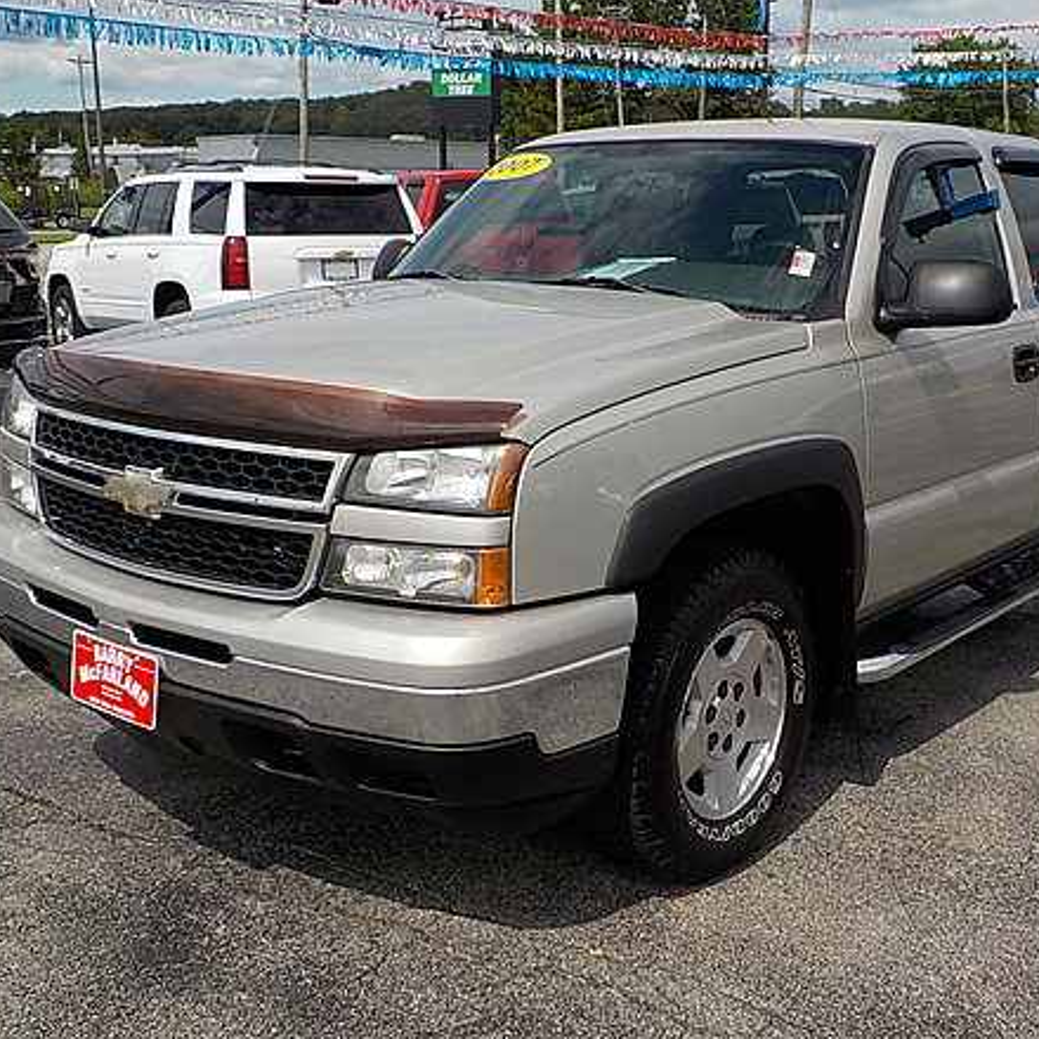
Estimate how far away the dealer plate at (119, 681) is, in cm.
274.8
